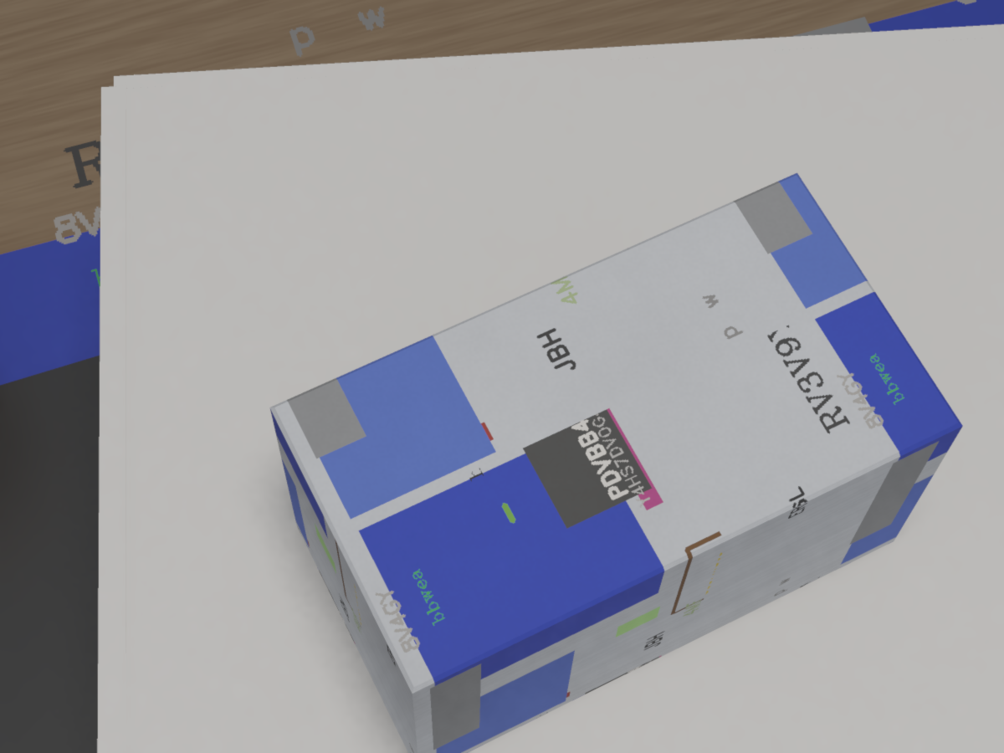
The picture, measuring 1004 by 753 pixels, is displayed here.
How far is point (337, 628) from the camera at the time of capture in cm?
44.2

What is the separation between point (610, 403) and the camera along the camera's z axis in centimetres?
39.0

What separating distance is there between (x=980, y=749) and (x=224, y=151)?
236 mm

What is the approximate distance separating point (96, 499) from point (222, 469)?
19.3 cm

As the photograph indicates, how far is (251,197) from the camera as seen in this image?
489mm

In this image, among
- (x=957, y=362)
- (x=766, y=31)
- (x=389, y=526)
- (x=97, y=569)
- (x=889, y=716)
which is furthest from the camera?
(x=766, y=31)

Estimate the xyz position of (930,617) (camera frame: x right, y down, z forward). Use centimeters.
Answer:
(9.9, 5.6, 44.6)

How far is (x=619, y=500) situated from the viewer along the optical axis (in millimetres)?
381

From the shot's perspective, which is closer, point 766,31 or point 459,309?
point 459,309

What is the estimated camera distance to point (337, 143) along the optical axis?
49.6 cm

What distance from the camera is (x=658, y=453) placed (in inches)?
15.17

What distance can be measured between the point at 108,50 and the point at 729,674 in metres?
0.39

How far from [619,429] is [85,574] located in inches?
11.51

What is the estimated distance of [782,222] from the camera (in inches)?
16.06

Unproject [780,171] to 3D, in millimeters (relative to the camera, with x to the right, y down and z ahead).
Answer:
(71, -53, 495)

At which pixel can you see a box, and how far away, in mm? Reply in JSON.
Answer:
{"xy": [610, 466], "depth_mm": 384}

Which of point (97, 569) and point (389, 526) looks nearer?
point (389, 526)

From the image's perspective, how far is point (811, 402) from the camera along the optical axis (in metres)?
0.39
